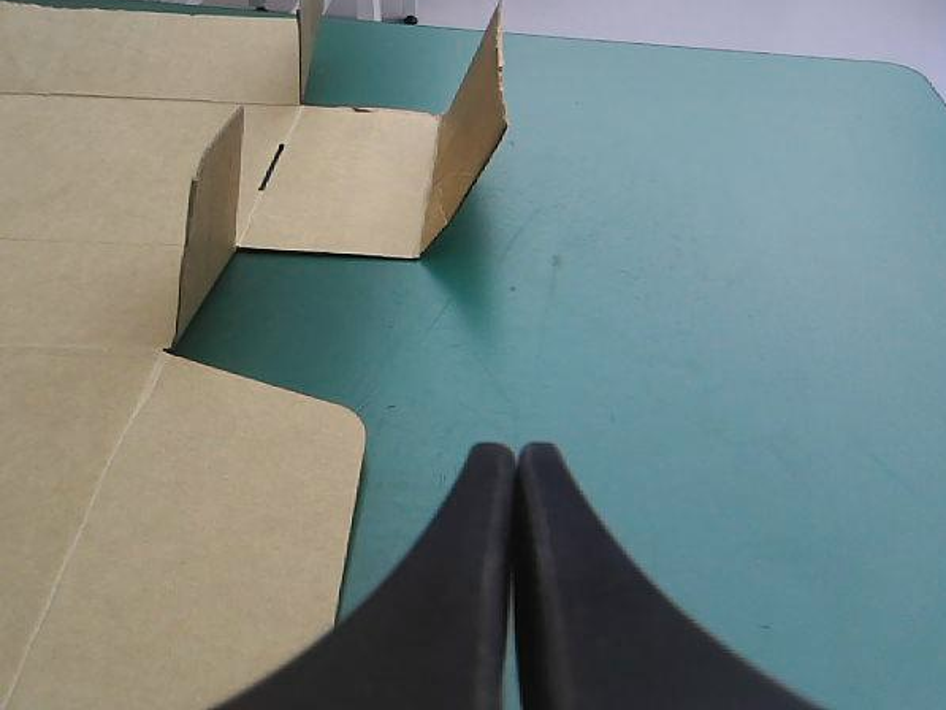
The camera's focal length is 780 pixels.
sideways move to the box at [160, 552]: left: 13.0 cm
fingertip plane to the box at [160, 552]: 13.7 cm
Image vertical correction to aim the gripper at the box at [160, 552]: down
